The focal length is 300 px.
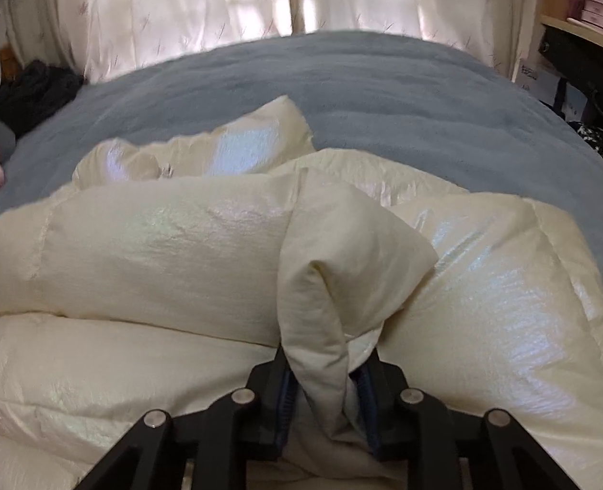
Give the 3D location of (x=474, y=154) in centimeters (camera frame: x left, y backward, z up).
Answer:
(-19.1, -28.0, 10.6)

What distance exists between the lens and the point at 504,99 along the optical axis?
407mm

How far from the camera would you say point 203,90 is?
463 mm

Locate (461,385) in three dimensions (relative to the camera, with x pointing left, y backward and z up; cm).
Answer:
(-5.6, -8.4, -4.9)

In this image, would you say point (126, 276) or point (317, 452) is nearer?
point (317, 452)

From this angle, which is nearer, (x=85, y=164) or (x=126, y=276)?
(x=126, y=276)

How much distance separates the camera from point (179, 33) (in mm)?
865

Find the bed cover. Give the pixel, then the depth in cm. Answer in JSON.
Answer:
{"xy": [421, 101], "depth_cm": 37.8}

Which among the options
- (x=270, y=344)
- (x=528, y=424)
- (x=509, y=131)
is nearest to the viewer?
(x=528, y=424)

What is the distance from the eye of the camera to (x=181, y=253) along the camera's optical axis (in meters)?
0.12

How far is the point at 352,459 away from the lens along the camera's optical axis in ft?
0.27

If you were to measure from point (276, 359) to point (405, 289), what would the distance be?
0.05m

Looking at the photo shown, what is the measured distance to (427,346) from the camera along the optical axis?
3.84 inches

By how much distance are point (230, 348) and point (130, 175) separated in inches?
6.88

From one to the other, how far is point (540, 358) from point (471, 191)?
192 millimetres

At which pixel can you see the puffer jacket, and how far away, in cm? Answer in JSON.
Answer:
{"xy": [157, 246], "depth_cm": 12.2}

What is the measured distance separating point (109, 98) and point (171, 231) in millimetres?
803

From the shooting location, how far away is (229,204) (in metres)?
0.13

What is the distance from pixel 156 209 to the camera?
0.13m
